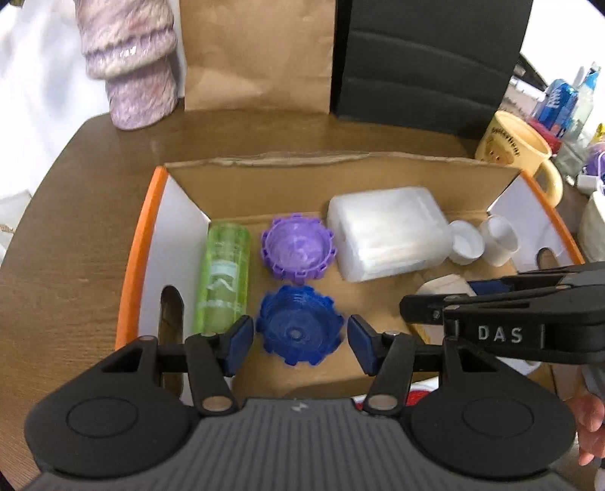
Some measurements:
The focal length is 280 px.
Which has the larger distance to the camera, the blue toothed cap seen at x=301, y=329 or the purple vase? The purple vase.
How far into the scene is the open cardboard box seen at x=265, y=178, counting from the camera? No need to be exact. 8in.
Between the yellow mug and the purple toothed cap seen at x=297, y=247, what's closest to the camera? The purple toothed cap.
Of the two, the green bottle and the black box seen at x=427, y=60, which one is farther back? The black box.
